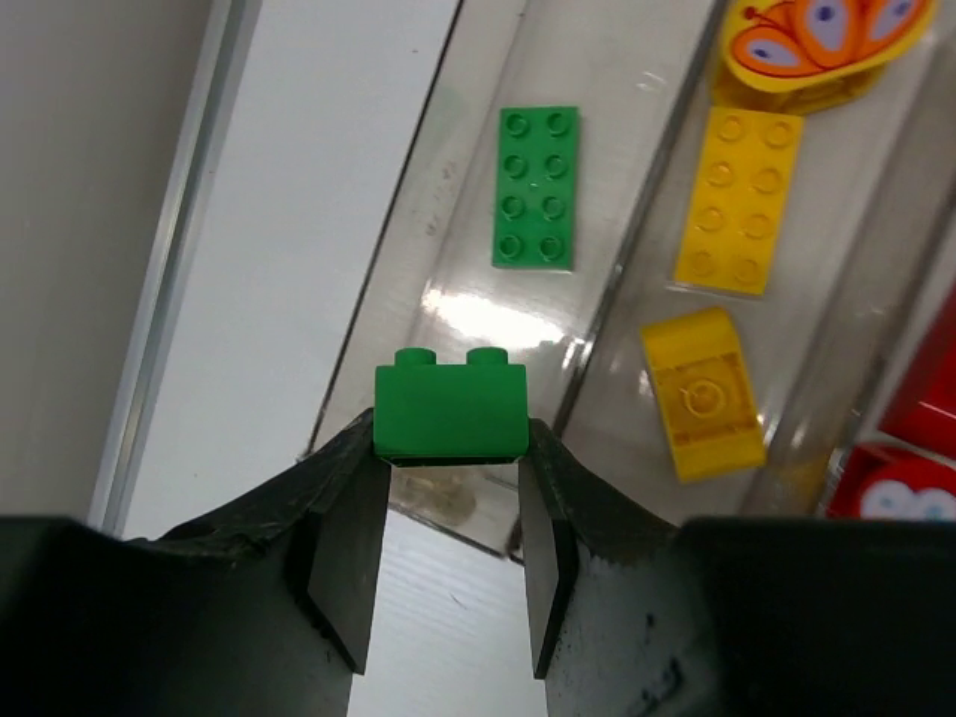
Shifting the long brick located at 738,199 onto where the short brick located at 702,393 is means going, along the camera's axes, 1.1cm left, 6.9cm down and 0.5cm forward.
direction to move the long brick located at 738,199 to reach the tall brick located at 451,411, left or right: left
Compared with the flat brick located at 537,187, the long brick located at 738,199 sits to the right in the photo.
toward the flat brick located at 537,187, the camera-relative depth direction for the tall brick located at 451,411: farther
Sliding the tall brick located at 451,411 over to the flat brick located at 537,187 would move it in the image in this vertical direction: up.
